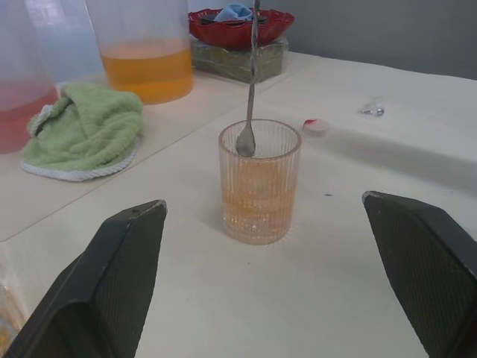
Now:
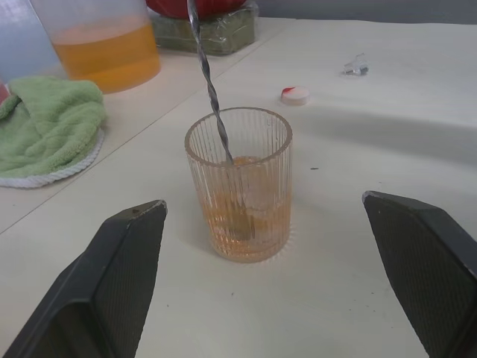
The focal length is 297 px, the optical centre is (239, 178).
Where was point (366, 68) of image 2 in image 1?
[382, 111]
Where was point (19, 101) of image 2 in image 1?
[70, 103]
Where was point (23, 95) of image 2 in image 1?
[76, 99]
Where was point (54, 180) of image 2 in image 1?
[94, 177]
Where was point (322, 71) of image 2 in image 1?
[342, 107]
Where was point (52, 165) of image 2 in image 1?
[94, 163]
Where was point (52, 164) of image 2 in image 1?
[94, 162]
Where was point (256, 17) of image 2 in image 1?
[285, 51]
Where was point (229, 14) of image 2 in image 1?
[262, 47]
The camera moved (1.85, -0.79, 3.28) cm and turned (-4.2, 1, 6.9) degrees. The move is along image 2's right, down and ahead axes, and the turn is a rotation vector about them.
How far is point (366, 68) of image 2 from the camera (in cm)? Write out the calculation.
In image 1: (382, 111)
Lens distortion: small
Corrected for the turn = (382, 111) rotated by (4.2, -1, -6.9) degrees = (368, 72)
Disparity in y = 72 − 68 = 4 px, too small to triangulate
Depth by eye ≈ 43.9 cm
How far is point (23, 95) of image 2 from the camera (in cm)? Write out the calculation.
In image 1: (76, 99)
Lens distortion: small
Corrected for the turn = (76, 99) rotated by (4.2, -1, -6.9) degrees = (56, 96)
Disparity in x = 56 − 23 = 33 px
Pixels from centre = 56 − 239 = -183 px
Depth = (focal length × move right − pixels from centre × move ahead) / disparity = (297 × 1.85 − (-183) × 3.28) / 33 = (549.45 − (-600.24)) / 33 = 1149.69 / 33 = 34.8 cm
